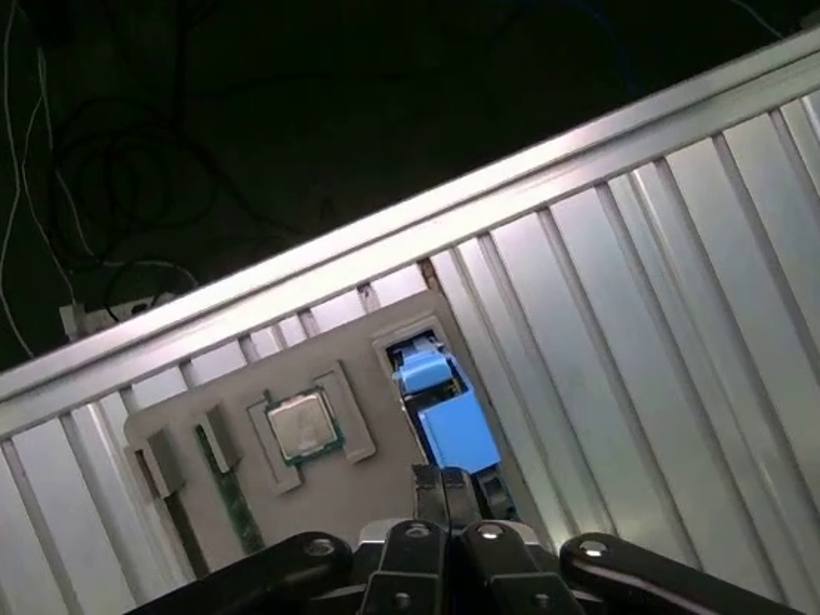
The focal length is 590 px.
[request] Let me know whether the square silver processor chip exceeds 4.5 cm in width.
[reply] no
